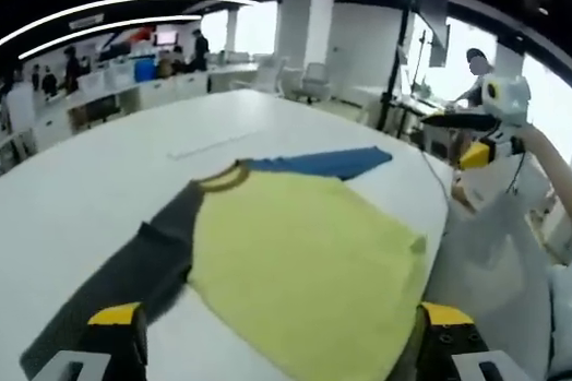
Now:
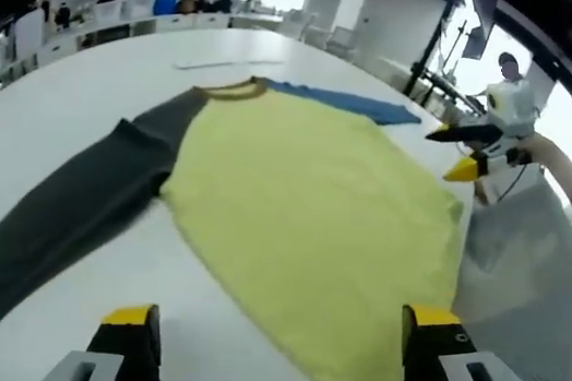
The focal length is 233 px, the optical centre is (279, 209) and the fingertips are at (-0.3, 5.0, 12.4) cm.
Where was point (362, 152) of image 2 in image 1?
[332, 215]
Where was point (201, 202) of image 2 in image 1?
[217, 284]
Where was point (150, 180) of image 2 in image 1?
[178, 273]
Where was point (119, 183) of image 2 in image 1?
[156, 277]
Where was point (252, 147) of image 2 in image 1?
[246, 234]
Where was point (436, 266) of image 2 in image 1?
[400, 298]
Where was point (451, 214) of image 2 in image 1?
[413, 250]
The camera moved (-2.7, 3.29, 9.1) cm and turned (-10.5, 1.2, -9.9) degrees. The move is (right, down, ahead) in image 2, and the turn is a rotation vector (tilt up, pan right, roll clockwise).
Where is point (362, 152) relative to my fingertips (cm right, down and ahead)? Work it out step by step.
In image 1: (332, 215)
Lens distortion: too large to triangulate
Estimated depth: about 29.8 cm
Right of the camera: about 11.5 cm
Down from the camera: about -7.9 cm
From the fingertips = (right, down, depth) - fingertips = (11.5, -7.9, 29.8) - (-0.3, 5.0, 12.4) = (11.8, -12.9, 17.4) cm
Between the fingers? no
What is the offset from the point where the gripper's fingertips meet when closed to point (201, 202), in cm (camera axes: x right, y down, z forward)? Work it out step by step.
In image 1: (217, 284)
Lens distortion: too large to triangulate
Estimated depth: about 18.0 cm
Right of the camera: about -6.3 cm
Down from the camera: about -0.6 cm
From the fingertips = (right, down, depth) - fingertips = (-6.3, -0.6, 18.0) - (-0.3, 5.0, 12.4) = (-6.0, -5.6, 5.6) cm
Between the fingers? no
